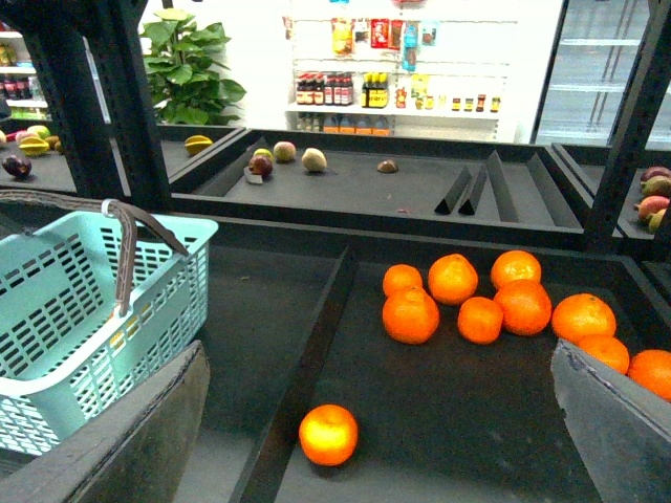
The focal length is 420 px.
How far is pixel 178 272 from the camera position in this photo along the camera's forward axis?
599mm

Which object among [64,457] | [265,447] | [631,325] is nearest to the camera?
[64,457]

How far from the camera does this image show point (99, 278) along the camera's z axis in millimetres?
764

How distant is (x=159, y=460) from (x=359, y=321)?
2.300 ft

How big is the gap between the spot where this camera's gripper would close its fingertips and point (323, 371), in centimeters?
59.3

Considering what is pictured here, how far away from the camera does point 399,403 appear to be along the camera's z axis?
0.614 meters

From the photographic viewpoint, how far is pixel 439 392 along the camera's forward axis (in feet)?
2.069

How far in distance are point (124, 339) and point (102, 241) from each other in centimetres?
31.5

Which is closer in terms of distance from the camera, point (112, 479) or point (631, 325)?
point (112, 479)

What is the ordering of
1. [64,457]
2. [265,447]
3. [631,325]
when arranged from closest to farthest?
[64,457] → [265,447] → [631,325]

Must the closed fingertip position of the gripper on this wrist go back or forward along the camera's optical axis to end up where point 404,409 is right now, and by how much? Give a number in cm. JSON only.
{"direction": "forward", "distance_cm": 50.6}

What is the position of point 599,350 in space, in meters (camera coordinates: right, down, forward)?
(0.384, 0.138, 0.604)

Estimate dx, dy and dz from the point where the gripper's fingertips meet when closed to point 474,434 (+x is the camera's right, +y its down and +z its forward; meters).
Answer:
(0.181, 0.222, 0.468)

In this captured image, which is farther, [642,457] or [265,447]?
[265,447]

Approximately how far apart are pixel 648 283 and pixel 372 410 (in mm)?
578

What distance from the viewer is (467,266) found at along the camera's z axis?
2.619 ft

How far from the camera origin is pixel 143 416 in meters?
0.074

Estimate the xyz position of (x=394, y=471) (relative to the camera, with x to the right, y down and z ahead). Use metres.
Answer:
(0.074, 0.272, 0.525)

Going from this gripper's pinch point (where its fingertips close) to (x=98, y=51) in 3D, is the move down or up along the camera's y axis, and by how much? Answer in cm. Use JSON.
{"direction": "up", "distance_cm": 43.1}

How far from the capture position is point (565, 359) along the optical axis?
3.70 inches

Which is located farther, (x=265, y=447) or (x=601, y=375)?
(x=265, y=447)

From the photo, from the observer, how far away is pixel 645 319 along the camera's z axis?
0.727m

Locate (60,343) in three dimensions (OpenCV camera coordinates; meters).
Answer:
(-0.466, 0.147, 0.699)

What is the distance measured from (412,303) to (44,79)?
84.8 centimetres

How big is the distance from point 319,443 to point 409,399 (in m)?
0.173

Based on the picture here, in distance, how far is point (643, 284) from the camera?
0.765 meters

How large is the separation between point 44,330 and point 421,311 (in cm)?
62.2
